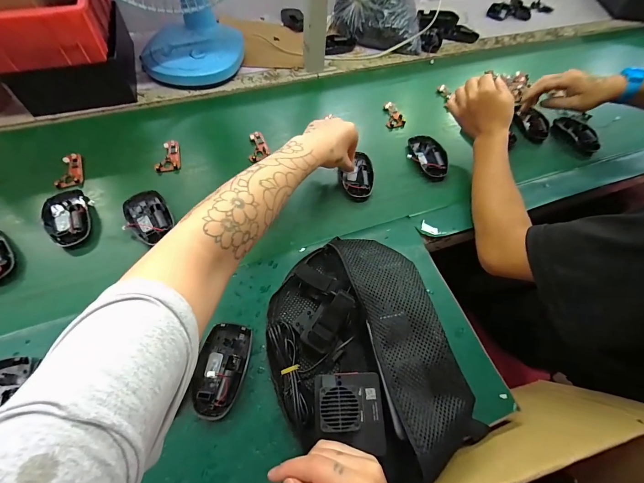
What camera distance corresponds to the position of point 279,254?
0.466m

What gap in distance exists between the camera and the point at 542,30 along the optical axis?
880 millimetres

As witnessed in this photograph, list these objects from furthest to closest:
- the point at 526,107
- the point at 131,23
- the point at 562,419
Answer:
the point at 131,23, the point at 526,107, the point at 562,419

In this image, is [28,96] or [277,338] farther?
[28,96]

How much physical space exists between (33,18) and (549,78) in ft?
2.882

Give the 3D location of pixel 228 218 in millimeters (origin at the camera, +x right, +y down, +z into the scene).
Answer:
(-81, -20, 267)

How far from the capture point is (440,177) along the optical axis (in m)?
0.564

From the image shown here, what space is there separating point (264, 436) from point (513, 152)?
0.663 m

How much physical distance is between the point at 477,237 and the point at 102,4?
0.790m

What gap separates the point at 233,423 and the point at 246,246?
214 millimetres

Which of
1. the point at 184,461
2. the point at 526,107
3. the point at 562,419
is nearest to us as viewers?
the point at 184,461

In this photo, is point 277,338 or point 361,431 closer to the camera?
point 361,431

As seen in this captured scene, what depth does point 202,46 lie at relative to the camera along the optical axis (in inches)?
25.30

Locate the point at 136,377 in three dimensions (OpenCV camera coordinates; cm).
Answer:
(-10.2, 7.5, 16.9)

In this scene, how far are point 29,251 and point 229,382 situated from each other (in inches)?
13.59

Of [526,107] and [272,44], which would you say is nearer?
[526,107]

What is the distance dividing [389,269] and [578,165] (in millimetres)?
520

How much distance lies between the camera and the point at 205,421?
35.1 cm

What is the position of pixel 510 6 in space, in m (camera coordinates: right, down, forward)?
(0.566, -0.705, 0.925)

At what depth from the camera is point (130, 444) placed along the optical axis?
15.4cm

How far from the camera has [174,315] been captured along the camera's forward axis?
0.202 m

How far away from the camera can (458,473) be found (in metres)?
0.324

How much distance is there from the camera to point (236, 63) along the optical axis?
0.665 metres
